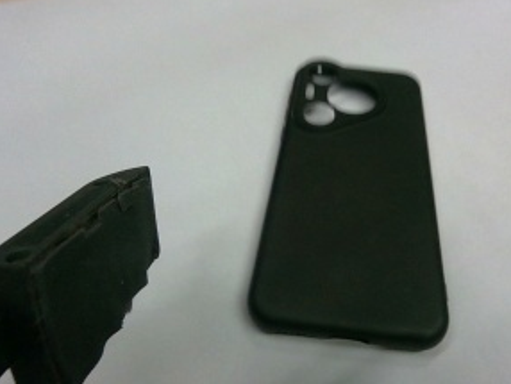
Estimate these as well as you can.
What's the black phone case's width?
Options: 0.08 meters | 0.11 meters

0.08 meters

What distance separates the black phone case from the camera?
Options: 0.25 meters | 0.11 meters | 0.37 meters | 0.17 meters

0.17 meters

